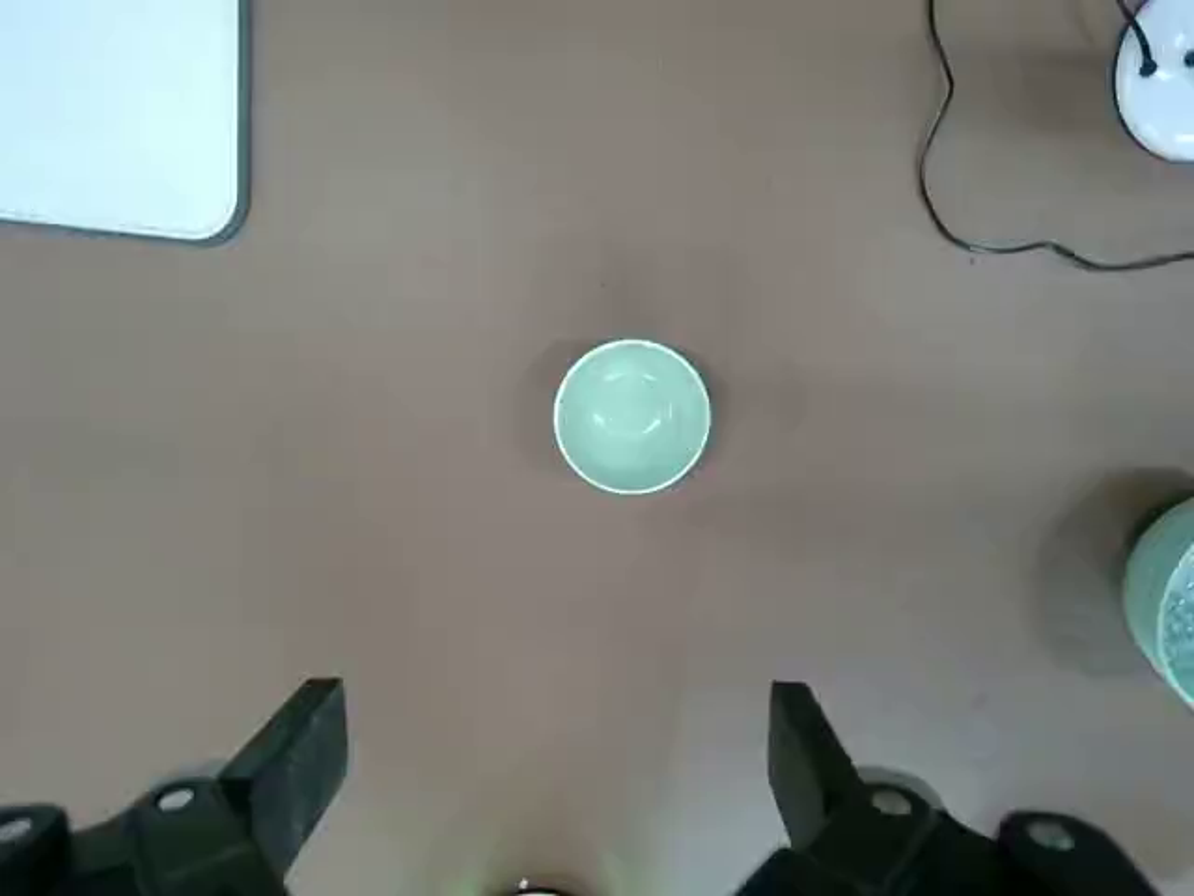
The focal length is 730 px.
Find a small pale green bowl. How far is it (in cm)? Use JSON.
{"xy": [631, 402], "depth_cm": 59.5}
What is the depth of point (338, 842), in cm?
70.2
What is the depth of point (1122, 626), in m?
0.65
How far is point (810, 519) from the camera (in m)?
0.63
